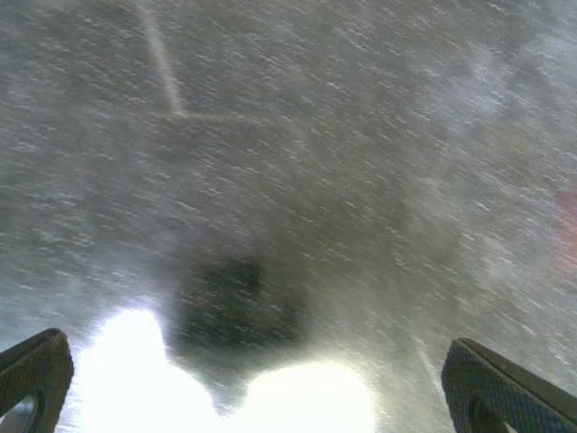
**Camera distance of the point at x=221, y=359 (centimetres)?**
around 19.5 cm

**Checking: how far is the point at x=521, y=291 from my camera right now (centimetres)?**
around 22.3 cm

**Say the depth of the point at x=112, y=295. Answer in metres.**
around 0.193 m

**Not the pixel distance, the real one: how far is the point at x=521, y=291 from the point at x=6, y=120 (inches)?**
around 11.6 in

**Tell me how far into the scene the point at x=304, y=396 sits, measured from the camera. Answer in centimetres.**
around 19.7 cm

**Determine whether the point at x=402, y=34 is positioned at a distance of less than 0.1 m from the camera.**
no

